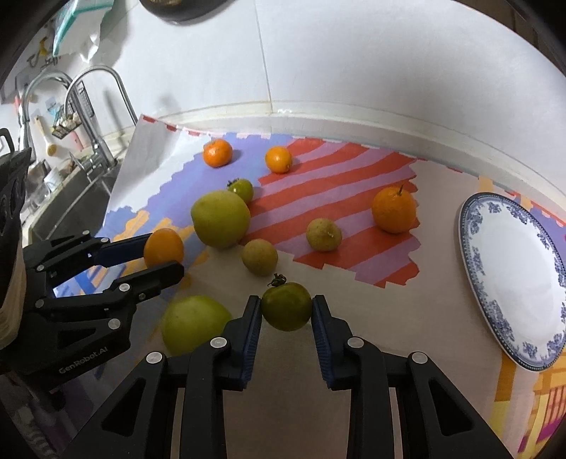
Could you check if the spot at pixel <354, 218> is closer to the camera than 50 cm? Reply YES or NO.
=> YES
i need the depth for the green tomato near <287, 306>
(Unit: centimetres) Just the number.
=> 10.2
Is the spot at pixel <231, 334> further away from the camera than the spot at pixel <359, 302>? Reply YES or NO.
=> NO
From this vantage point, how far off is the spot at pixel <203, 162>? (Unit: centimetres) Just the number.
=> 29.6
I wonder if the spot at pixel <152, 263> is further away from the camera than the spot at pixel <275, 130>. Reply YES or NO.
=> NO
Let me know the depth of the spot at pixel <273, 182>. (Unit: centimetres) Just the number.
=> 23.9
